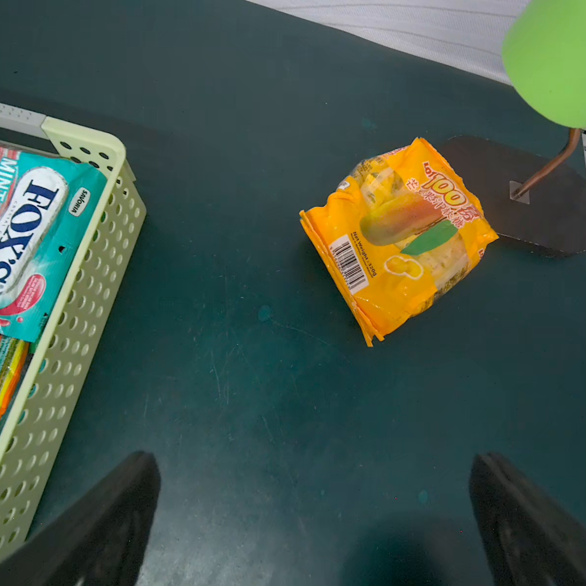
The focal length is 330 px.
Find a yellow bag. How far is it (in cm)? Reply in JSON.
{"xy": [397, 239], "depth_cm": 31.8}
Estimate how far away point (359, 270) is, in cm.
29.8
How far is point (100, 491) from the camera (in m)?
0.079
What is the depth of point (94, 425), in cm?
27.2
